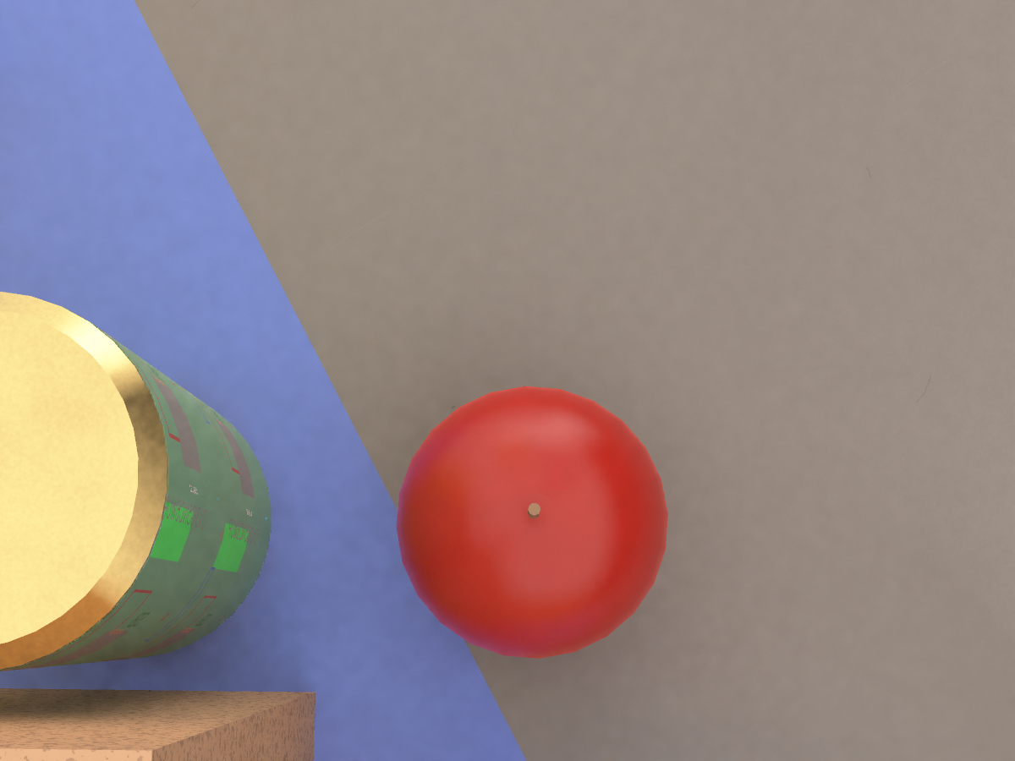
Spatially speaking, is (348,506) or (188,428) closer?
(188,428)

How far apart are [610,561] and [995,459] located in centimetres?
11.6

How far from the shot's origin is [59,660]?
0.274 meters

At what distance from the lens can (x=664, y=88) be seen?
1.294 feet

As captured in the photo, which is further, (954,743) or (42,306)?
(954,743)

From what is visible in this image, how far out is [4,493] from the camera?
0.256m

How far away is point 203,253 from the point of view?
0.388 meters

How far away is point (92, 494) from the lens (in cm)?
25.6

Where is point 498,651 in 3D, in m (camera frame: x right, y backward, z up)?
(-0.002, -0.338, -0.061)

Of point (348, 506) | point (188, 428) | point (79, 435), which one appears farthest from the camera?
point (348, 506)

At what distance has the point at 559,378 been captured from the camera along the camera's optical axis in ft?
1.255

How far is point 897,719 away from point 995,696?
25 millimetres

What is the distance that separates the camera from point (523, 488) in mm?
321

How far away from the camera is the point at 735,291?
386mm

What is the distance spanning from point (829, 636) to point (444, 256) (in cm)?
13.5

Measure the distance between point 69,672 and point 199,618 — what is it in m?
0.057

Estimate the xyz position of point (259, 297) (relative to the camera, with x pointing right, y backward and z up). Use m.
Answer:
(-0.063, -0.386, 0.021)

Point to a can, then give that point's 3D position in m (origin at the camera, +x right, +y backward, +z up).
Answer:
(113, 499), at (-0.067, -0.256, -0.020)
